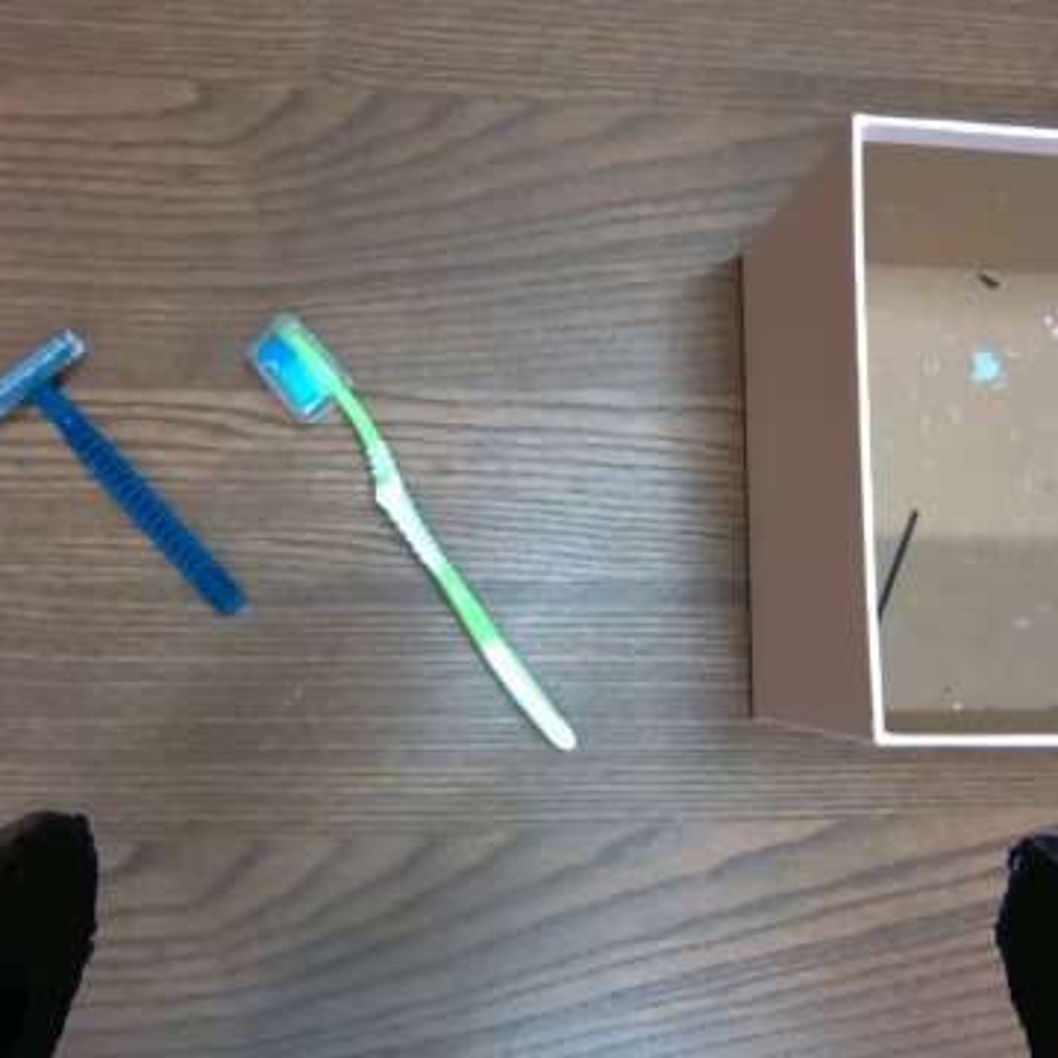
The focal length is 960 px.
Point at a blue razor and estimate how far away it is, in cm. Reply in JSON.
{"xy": [27, 383], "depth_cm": 32.8}
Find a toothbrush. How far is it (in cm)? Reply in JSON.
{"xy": [295, 362], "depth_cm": 34.3}
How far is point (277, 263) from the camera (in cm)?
36.0
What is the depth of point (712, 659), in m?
0.362
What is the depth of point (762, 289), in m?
0.356
